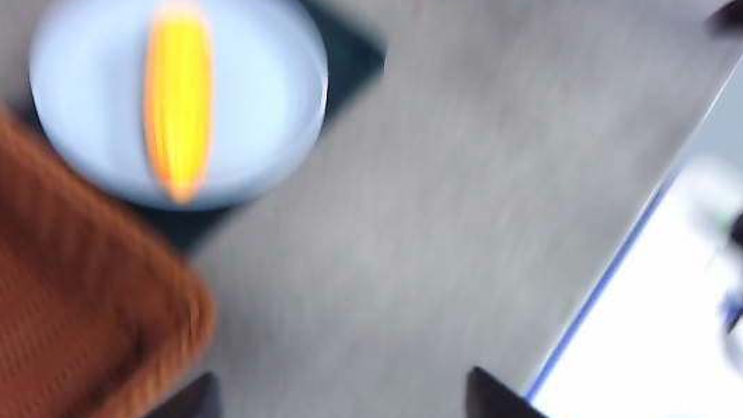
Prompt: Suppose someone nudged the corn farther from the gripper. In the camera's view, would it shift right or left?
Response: left

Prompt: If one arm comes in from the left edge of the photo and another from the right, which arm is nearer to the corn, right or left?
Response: left

